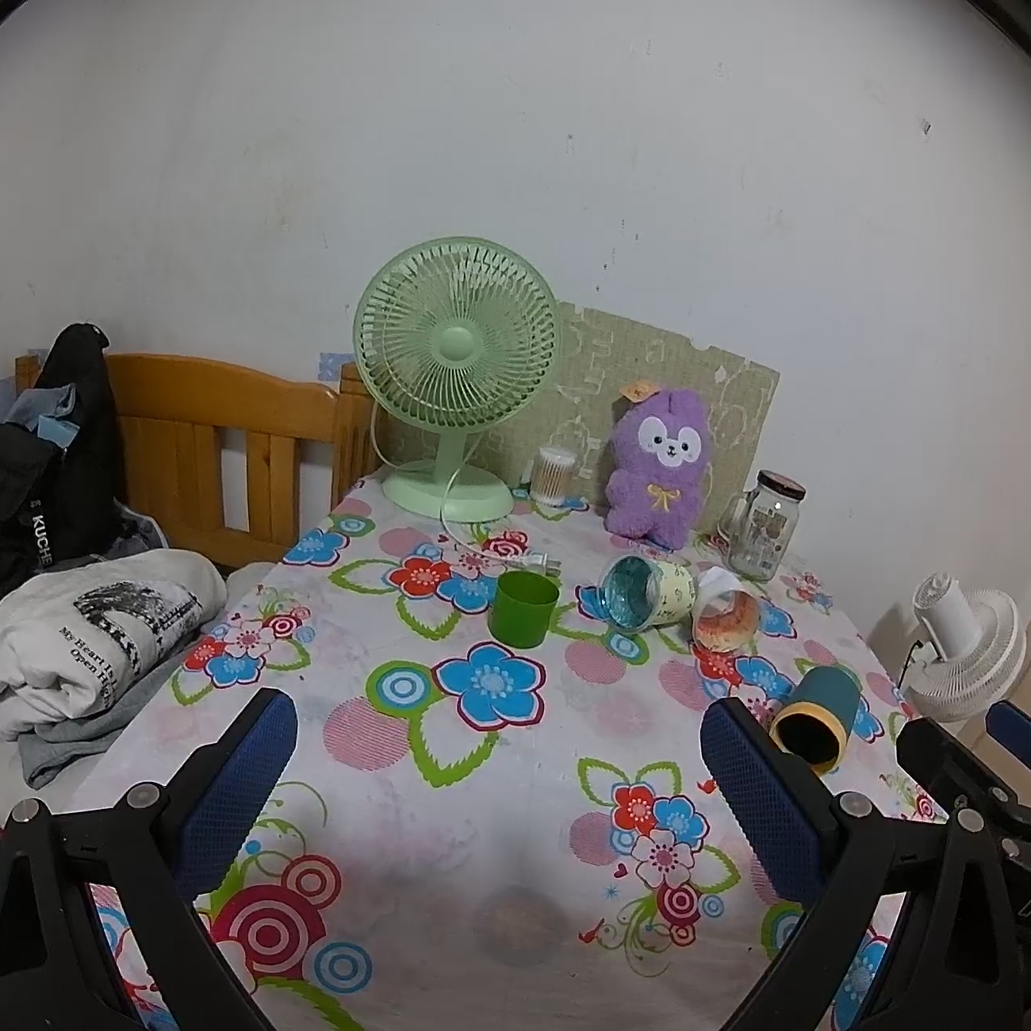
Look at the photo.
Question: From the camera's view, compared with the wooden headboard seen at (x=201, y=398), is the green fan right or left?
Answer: right

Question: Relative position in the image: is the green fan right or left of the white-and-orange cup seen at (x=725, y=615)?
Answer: left

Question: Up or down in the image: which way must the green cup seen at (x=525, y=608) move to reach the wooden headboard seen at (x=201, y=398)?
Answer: up

